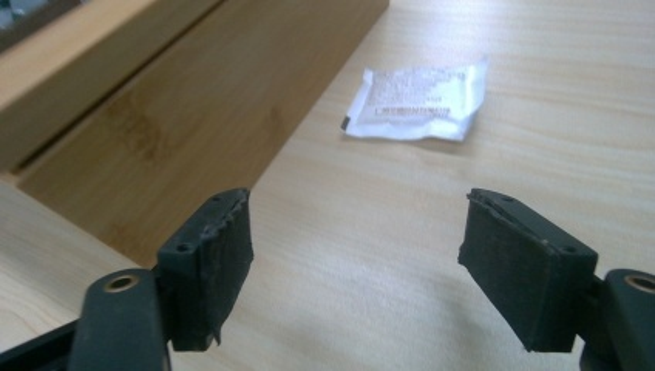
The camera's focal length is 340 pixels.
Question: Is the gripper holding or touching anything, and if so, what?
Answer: The gripper is not holding anything.

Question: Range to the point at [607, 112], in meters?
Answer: roughly 0.157 metres

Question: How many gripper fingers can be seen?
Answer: Two gripper fingers can be seen.

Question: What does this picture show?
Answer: A small white packet with printing on it lies on a pale wood-grain surface beside a wooden structure, with two dark gripper fingers in the foreground.

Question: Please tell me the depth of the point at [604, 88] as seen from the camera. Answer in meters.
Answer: roughly 0.165 metres

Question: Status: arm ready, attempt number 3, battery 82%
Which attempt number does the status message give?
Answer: The status message gives attempt number 3.

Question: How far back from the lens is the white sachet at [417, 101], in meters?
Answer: roughly 0.169 metres

